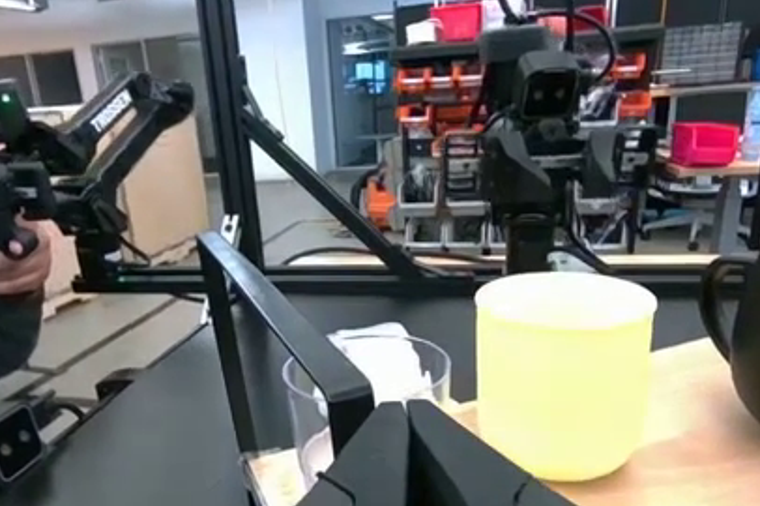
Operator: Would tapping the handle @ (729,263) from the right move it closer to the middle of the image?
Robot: Yes
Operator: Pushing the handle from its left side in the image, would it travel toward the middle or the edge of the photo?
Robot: The edge
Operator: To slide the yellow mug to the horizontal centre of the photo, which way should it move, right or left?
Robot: Left
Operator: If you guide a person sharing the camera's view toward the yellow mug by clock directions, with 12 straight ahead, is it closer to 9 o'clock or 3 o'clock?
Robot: 3 o'clock
